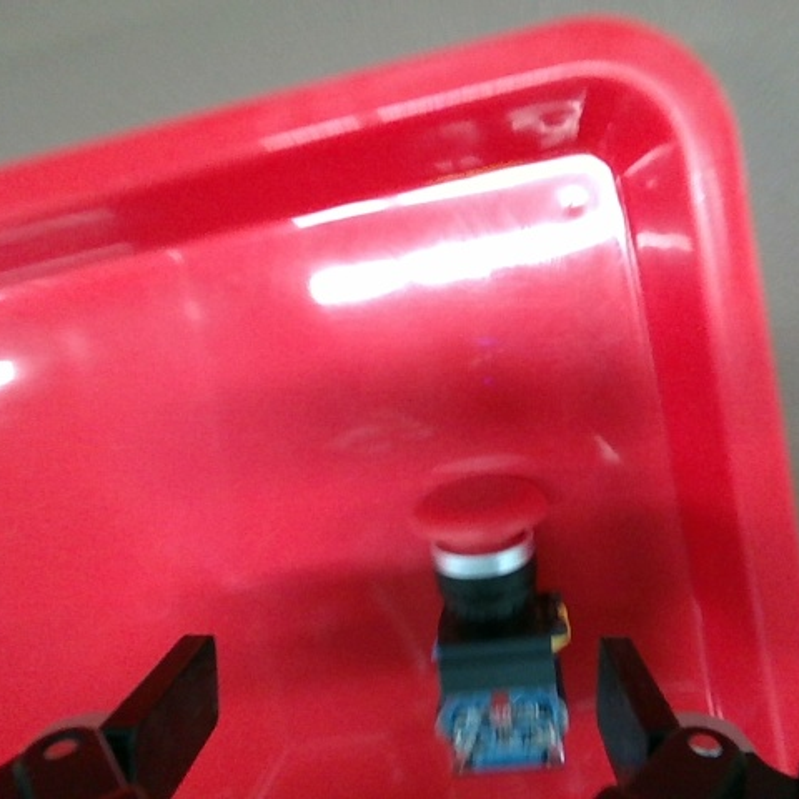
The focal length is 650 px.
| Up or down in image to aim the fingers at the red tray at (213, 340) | up |
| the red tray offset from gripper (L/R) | left: 63 millimeters |
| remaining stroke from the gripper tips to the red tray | 43 millimeters |
